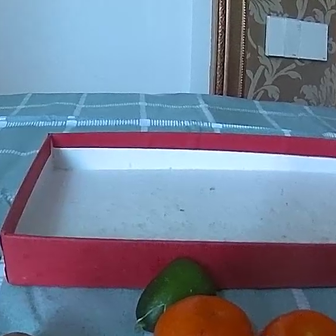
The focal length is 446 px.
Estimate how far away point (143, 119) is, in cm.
53.8
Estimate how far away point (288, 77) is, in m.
0.90
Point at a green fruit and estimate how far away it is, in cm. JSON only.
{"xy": [176, 286], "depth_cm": 21.2}
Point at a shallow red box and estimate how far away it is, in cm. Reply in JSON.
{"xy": [238, 264], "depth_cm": 23.6}
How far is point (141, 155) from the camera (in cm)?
40.0
